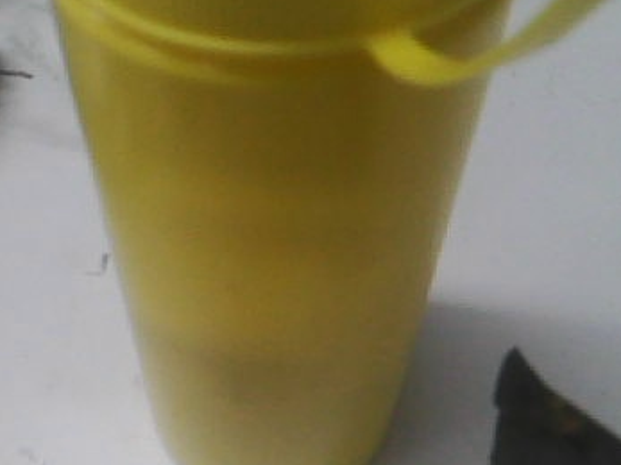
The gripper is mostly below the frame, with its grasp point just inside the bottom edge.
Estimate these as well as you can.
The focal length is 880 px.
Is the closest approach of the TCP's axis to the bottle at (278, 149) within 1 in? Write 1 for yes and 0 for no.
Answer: 0
